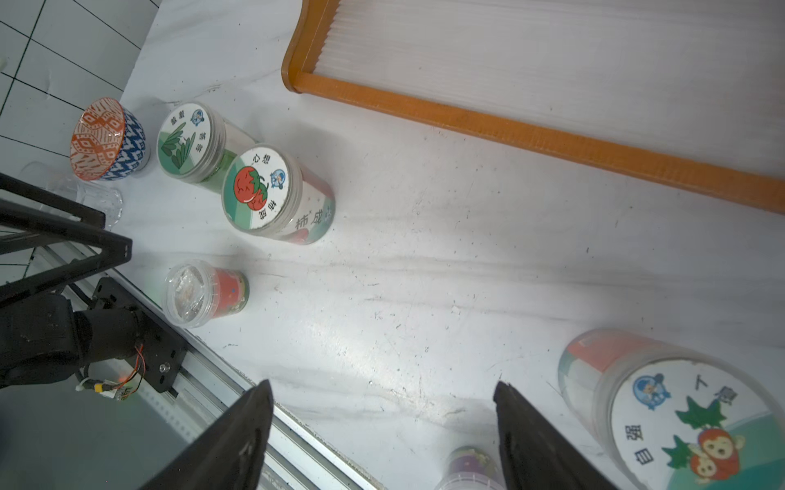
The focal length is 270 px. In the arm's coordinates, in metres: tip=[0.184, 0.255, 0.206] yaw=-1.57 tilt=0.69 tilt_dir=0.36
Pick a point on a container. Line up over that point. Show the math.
Container: at (279, 201)
Where the gripper would land: (436, 333)
Gap right in the image ≈ -0.129 m
Gap up in the image ≈ 0.113 m
Image right, in the arm's axes = (cos(yaw), sin(yaw)) = (cos(-1.57), sin(-1.57)) = (0.001, -1.000)
Image up, in the arm's axes = (-sin(yaw), cos(yaw)) = (1.000, 0.001)
Move = gap right × image right + gap up × image up = -0.129 × (0.001, -1.000) + 0.113 × (1.000, 0.001) = (0.113, 0.129) m
New position = tip + move = (0.184, 0.255) + (0.113, 0.129) = (0.297, 0.384) m
Distance to move = √(0.113² + 0.129²) = 0.171 m
Lined up before moving (within 0.02 m)? 0.171 ≥ 0.02, so no
